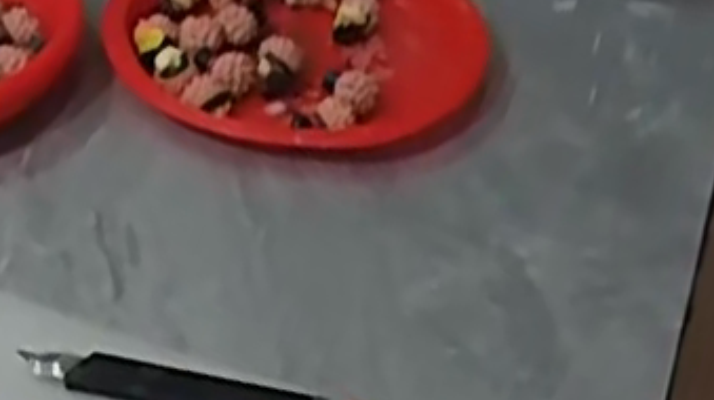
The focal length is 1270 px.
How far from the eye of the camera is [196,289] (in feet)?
1.69

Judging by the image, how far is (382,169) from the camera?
0.57 metres

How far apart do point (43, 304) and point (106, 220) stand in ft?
0.18

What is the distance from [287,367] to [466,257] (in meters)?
0.10

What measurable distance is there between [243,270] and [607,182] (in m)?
0.17

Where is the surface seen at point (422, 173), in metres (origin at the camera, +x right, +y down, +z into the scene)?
(0.030, -0.012, 0.574)

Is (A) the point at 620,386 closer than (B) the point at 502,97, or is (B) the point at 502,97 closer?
(A) the point at 620,386

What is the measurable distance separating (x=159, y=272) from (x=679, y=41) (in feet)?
1.20

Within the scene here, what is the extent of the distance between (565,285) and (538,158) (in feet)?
0.28

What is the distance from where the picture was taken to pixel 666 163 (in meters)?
0.59

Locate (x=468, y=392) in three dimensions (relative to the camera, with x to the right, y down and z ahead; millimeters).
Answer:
(42, 72, 479)

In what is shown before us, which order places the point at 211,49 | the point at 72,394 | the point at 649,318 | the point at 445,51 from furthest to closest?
the point at 445,51, the point at 211,49, the point at 649,318, the point at 72,394

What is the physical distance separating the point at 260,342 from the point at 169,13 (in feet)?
0.72

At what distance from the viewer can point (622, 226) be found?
56.3 cm

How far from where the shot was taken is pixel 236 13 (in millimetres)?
638

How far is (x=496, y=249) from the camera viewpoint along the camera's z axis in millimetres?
545

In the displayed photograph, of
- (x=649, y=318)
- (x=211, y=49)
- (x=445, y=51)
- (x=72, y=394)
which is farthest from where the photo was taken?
(x=445, y=51)

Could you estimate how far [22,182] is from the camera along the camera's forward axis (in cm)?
55.7

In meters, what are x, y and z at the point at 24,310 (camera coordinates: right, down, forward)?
(-0.127, 0.042, 0.489)

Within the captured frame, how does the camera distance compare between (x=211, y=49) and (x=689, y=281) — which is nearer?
(x=689, y=281)

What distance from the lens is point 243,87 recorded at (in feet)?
1.97

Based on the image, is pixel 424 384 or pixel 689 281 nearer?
pixel 424 384

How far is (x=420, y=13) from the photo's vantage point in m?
0.70
